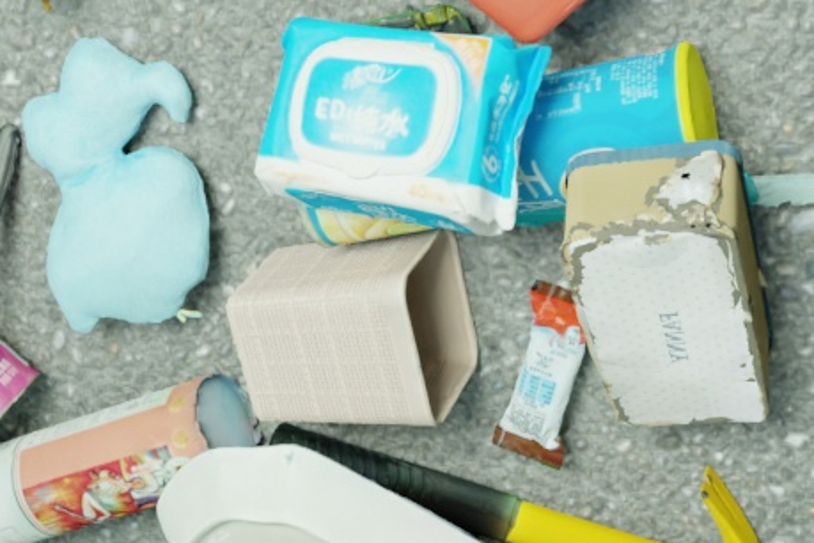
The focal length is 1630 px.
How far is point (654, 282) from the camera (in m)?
0.786
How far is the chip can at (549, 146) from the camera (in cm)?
83.7
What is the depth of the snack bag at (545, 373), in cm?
90.9
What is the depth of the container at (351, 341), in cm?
90.2
